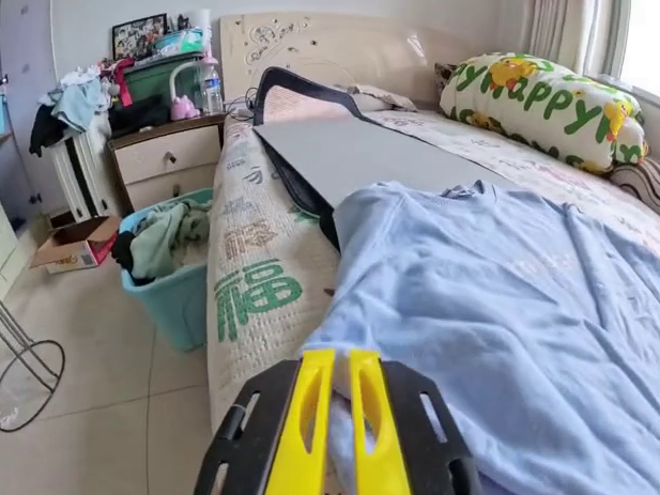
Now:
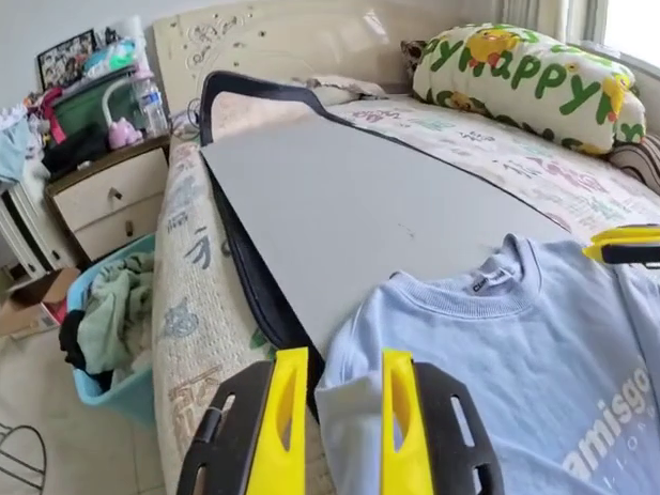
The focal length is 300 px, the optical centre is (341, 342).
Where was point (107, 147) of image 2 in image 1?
[168, 117]
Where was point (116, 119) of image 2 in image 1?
[179, 95]
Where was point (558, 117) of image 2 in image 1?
[563, 136]
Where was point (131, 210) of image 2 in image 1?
[181, 174]
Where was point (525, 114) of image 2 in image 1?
[535, 133]
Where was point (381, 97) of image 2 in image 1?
[411, 110]
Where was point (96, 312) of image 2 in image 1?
[152, 227]
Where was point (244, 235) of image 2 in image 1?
[294, 172]
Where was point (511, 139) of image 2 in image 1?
[518, 151]
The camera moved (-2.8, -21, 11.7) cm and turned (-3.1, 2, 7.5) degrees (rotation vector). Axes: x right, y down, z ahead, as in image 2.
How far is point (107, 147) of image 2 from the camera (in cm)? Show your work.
In image 1: (168, 117)
Lens distortion: too large to triangulate
Depth ~ 89.1 cm
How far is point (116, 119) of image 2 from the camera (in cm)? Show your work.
In image 1: (179, 95)
Lens distortion: too large to triangulate
Depth ~ 86.9 cm
